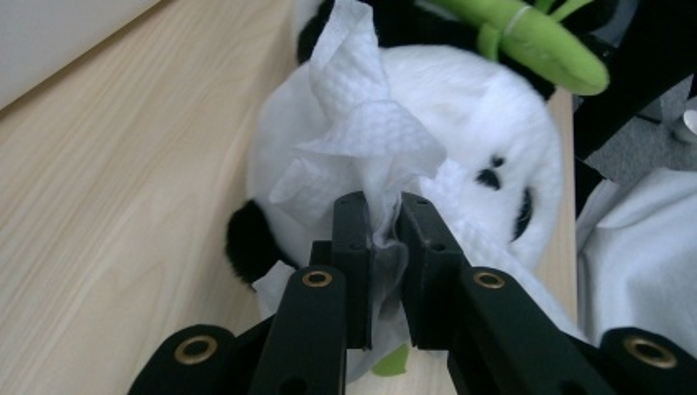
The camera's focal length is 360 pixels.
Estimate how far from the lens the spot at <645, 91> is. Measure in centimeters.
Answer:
41.7 centimeters
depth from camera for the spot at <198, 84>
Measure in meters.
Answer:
0.231 meters
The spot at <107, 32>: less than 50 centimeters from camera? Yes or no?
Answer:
Yes
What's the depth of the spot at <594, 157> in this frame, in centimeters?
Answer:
114.0 centimeters
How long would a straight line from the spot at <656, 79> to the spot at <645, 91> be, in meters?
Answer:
0.019 meters
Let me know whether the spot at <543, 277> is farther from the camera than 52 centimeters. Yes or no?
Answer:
No
